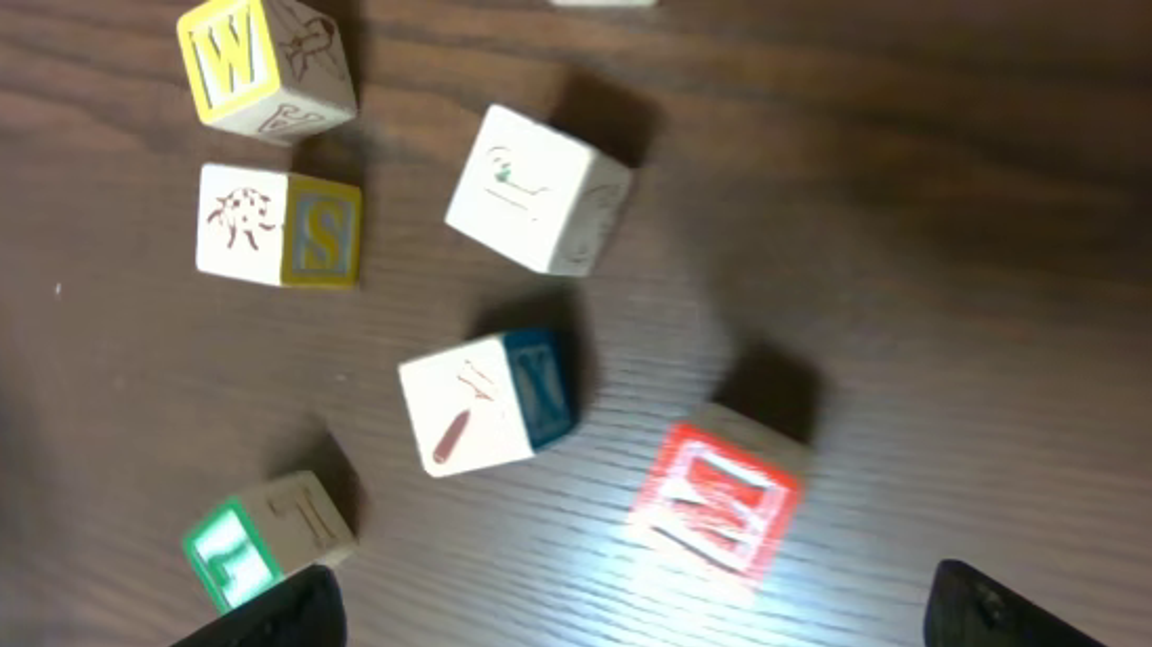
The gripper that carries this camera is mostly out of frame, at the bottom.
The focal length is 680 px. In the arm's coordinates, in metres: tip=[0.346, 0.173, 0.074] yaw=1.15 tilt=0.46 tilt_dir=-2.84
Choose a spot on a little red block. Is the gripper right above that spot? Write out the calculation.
Little red block: at (717, 501)
Spot straight below the gripper: (705, 514)
Offset right in the picture ≈ 0.003 m
Offset up in the picture ≈ 0.003 m
Picture right, in the arm's axes = (cos(yaw), sin(yaw)) = (cos(1.15), sin(1.15)) = (0.408, 0.913)
Picture up, in the arm's axes = (-sin(yaw), cos(yaw)) = (-0.913, 0.408)
Move = offset right * picture right + offset up * picture up = 0.003 * (0.408, 0.913) + 0.003 * (-0.913, 0.408) = (-0.002, 0.004) m
New position = tip + move = (0.346, 0.173) + (-0.002, 0.004) = (0.344, 0.177) m
Distance to move = sqrt((-0.002)^2 + 0.004^2) = 0.004 m
Lined up (within 0.02 m)? 0.004 < 0.02, so yes
